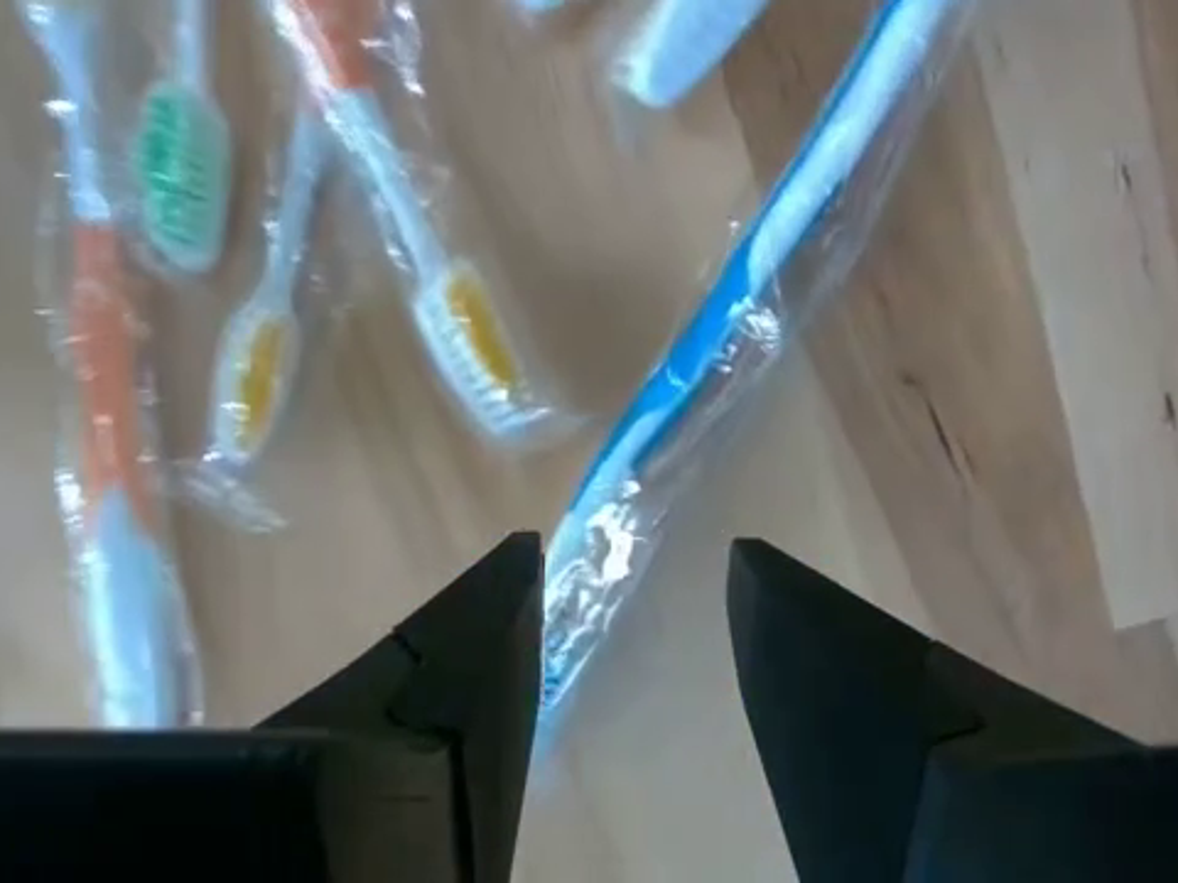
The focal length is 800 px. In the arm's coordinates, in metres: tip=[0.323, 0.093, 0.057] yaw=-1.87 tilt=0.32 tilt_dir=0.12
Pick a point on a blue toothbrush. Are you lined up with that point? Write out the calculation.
Blue toothbrush: at (725, 378)
Where the gripper would land: (654, 532)
Error right in the picture ≈ 0.013 m
Error up in the picture ≈ 0.029 m
Picture right, in the arm's axes = (cos(yaw), sin(yaw)) = (cos(-1.87), sin(-1.87)) = (-0.295, -0.956)
Picture up, in the arm's axes = (-sin(yaw), cos(yaw)) = (0.956, -0.295)
Move = error right × picture right + error up × picture up = 0.013 × (-0.295, -0.956) + 0.029 × (0.956, -0.295) = (0.024, -0.021) m
Target = tip + move = (0.323, 0.093) + (0.024, -0.021) = (0.347, 0.072) m
Length of the move = √(0.024² + (-0.021)²) = 0.032 m
Lined up (within 0.02 m)? 0.032 ≥ 0.02, so no
